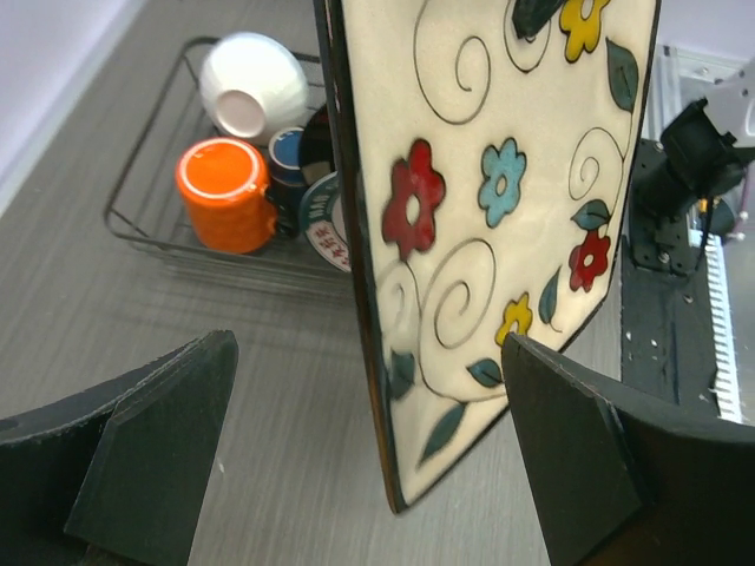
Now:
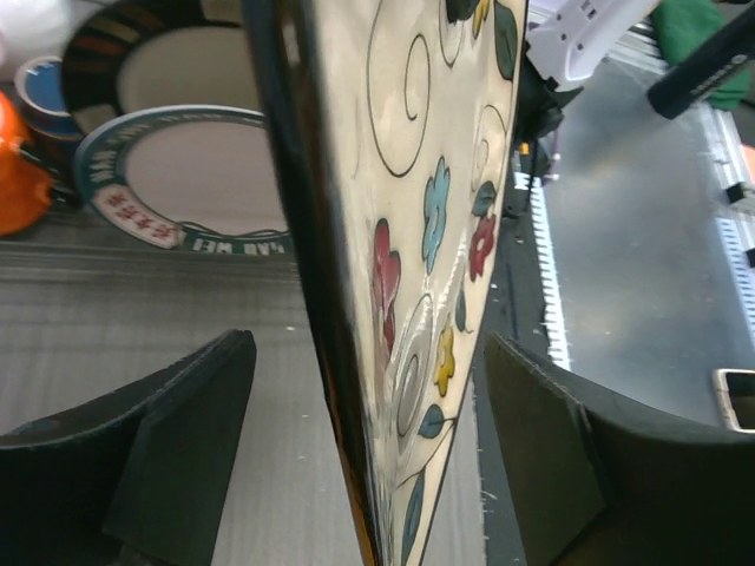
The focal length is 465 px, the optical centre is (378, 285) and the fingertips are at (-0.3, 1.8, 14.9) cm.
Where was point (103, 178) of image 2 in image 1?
[316, 215]
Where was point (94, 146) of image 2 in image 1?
[316, 191]
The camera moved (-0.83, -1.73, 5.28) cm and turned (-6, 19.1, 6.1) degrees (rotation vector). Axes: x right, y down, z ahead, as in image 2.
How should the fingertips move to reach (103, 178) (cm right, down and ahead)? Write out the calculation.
In image 1: (316, 215)
Lens distortion: small, but the shift is too small to rely on once the turn is undone
Depth ≈ 30.6 cm
Right of the camera ≈ -18.4 cm
Down from the camera ≈ -7.1 cm
Offset = (right, down, depth) − fingertips = (-18.4, -7.1, 30.6) − (-0.3, 1.8, 14.9) = (-18.1, -8.9, 15.7) cm
Between the fingers? no
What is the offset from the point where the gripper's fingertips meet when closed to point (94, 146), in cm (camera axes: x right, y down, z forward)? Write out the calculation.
In image 1: (316, 191)
Lens distortion: small, but the shift is too small to rely on once the turn is undone
Depth ≈ 27.1 cm
Right of the camera ≈ -16.8 cm
Down from the camera ≈ -8.2 cm
Offset = (right, down, depth) − fingertips = (-16.8, -8.2, 27.1) − (-0.3, 1.8, 14.9) = (-16.5, -10.0, 12.2) cm
Between the fingers? no
